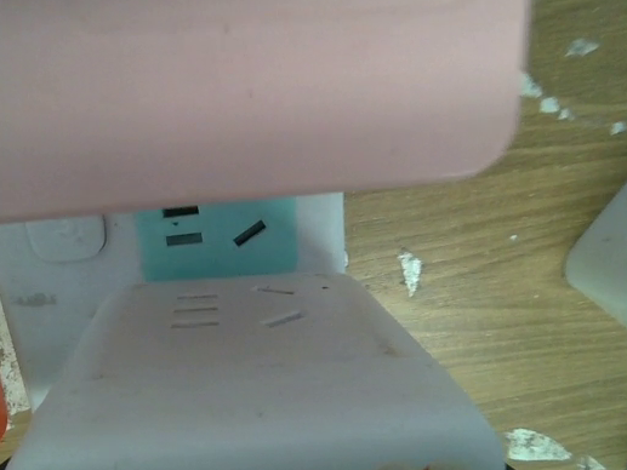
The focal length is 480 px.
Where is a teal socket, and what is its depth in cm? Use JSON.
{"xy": [216, 247], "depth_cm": 10.4}
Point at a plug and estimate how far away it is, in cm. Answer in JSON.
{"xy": [255, 426], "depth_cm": 4.9}
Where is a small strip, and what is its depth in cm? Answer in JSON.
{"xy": [321, 230], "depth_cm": 10.5}
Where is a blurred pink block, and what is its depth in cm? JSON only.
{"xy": [195, 86], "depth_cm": 3.7}
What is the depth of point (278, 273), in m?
0.106
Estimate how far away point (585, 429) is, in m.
0.169
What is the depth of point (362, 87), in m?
0.038
